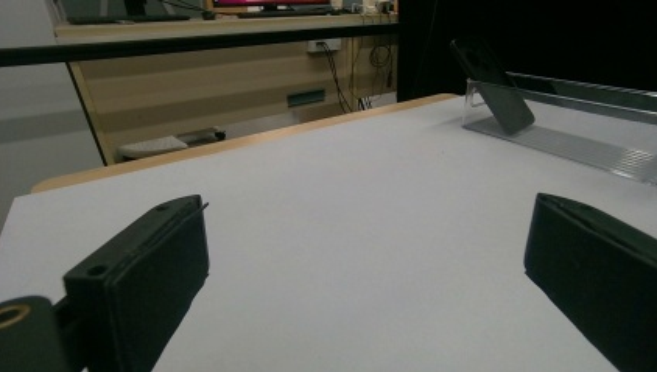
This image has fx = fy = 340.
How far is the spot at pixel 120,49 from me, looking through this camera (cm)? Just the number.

93.4

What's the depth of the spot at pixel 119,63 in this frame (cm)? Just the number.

121.1

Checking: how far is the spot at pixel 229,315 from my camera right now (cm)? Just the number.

21.7

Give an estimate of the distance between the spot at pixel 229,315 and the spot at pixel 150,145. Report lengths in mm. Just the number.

1435

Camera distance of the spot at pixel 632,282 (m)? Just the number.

0.065

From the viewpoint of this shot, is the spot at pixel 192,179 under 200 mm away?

No.

